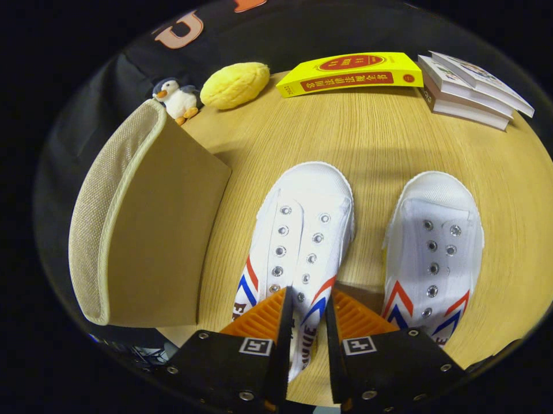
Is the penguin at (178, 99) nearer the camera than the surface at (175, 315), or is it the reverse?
the surface at (175, 315)
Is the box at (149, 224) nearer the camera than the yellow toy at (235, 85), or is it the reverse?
the box
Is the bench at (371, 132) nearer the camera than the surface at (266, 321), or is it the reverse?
the surface at (266, 321)
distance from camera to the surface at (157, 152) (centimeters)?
roughly 16.1 centimeters
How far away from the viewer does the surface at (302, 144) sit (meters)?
roughly 0.250 meters
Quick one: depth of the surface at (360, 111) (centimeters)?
roughly 23.8 centimeters
